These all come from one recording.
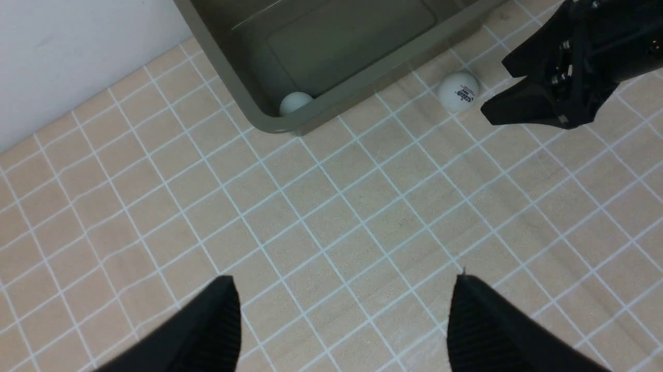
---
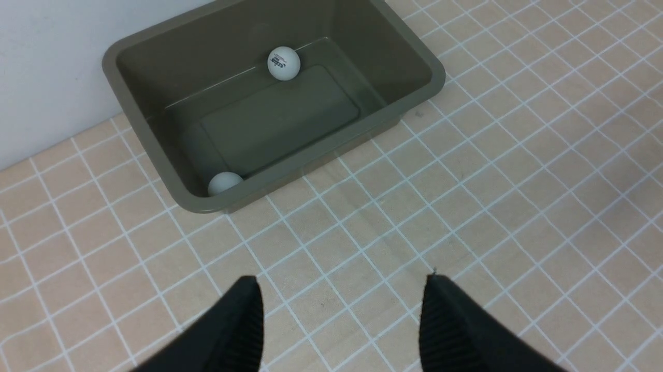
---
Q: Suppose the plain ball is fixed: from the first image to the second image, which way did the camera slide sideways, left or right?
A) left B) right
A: B
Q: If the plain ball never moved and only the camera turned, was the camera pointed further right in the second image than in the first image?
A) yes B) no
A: A
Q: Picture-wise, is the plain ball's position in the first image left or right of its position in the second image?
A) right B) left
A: A
